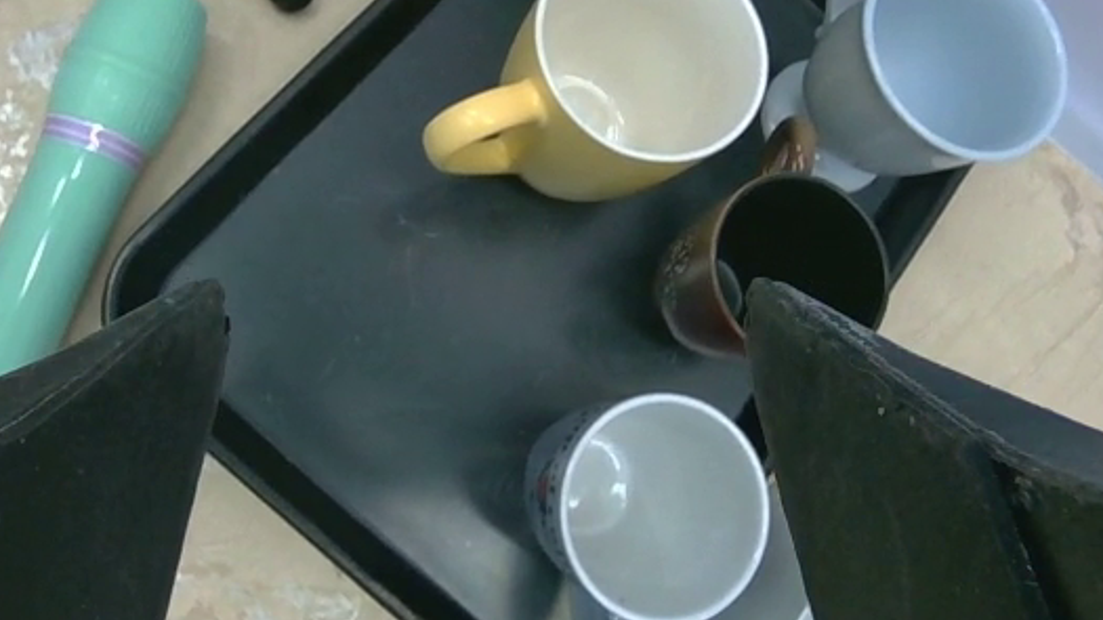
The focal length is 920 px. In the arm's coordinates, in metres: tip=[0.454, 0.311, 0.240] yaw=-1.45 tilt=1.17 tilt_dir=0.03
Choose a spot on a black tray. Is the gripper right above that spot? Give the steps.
Black tray: at (440, 310)
Where the gripper would land: (362, 450)
Error right in the picture ≈ 0.028 m
Error up in the picture ≈ 0.054 m
Picture right, in the arm's axes = (cos(yaw), sin(yaw)) = (cos(-1.45), sin(-1.45)) = (0.121, -0.993)
Picture up, in the arm's axes = (-sin(yaw), cos(yaw)) = (0.993, 0.121)
Move = error right × picture right + error up × picture up = 0.028 × (0.121, -0.993) + 0.054 × (0.993, 0.121) = (0.057, -0.021) m
New position = tip + move = (0.454, 0.311) + (0.057, -0.021) = (0.511, 0.290) m
Length of the move = √(0.057² + (-0.021)²) = 0.061 m
Lined up (within 0.02 m)? 0.061 ≥ 0.02, so no
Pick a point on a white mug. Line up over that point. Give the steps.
White mug: at (929, 85)
Where the gripper would land: (362, 450)
Error right in the picture ≈ 0.220 m
Error up in the picture ≈ 0.143 m
Picture right, in the arm's axes = (cos(yaw), sin(yaw)) = (cos(-1.45), sin(-1.45)) = (0.121, -0.993)
Picture up, in the arm's axes = (-sin(yaw), cos(yaw)) = (0.993, 0.121)
Move = error right × picture right + error up × picture up = 0.220 × (0.121, -0.993) + 0.143 × (0.993, 0.121) = (0.169, -0.201) m
New position = tip + move = (0.454, 0.311) + (0.169, -0.201) = (0.623, 0.110) m
Length of the move = √(0.169² + (-0.201)²) = 0.263 m
Lined up to begin with (within 0.02 m)? 0.263 ≥ 0.02, so no
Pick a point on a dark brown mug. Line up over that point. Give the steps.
Dark brown mug: at (786, 232)
Where the gripper would land: (362, 450)
Error right in the picture ≈ 0.147 m
Error up in the picture ≈ 0.075 m
Picture right, in the arm's axes = (cos(yaw), sin(yaw)) = (cos(-1.45), sin(-1.45)) = (0.121, -0.993)
Picture up, in the arm's axes = (-sin(yaw), cos(yaw)) = (0.993, 0.121)
Move = error right × picture right + error up × picture up = 0.147 × (0.121, -0.993) + 0.075 × (0.993, 0.121) = (0.092, -0.137) m
New position = tip + move = (0.454, 0.311) + (0.092, -0.137) = (0.546, 0.174) m
Length of the move = √(0.092² + (-0.137)²) = 0.165 m
Lined up to begin with (within 0.02 m)? 0.165 ≥ 0.02, so no
